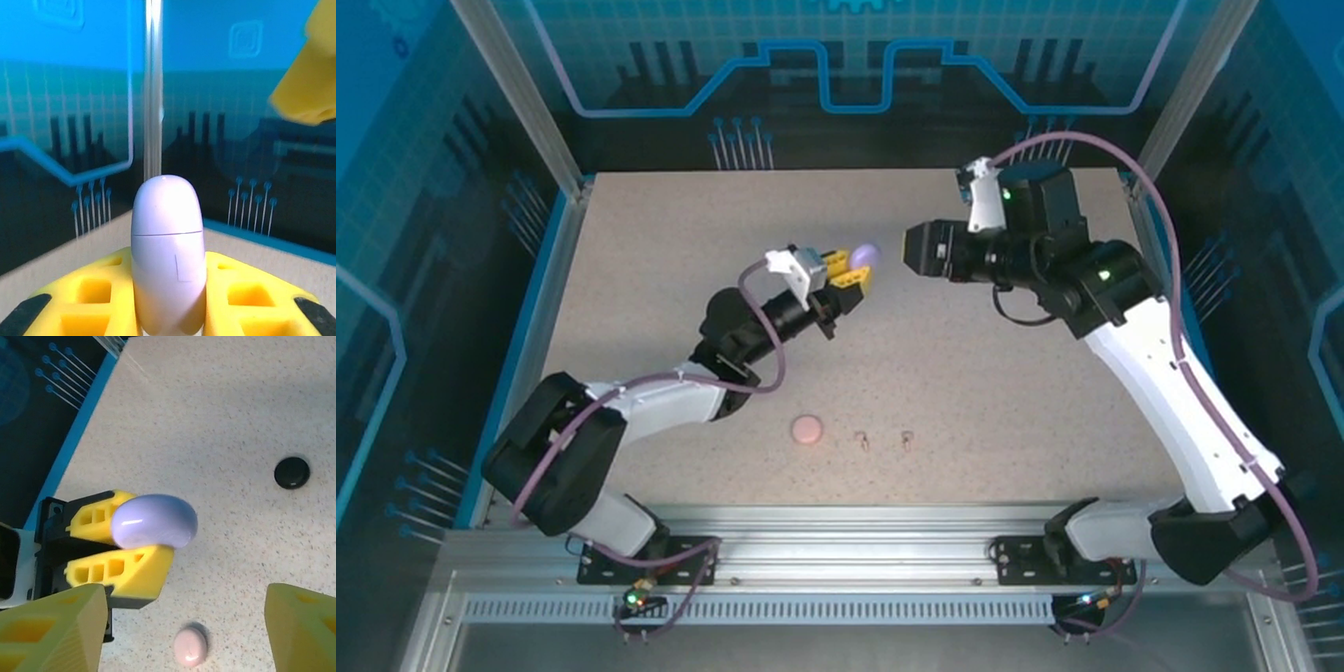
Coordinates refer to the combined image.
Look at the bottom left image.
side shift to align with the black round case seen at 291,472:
0.153 metres to the right
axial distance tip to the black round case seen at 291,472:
0.333 metres
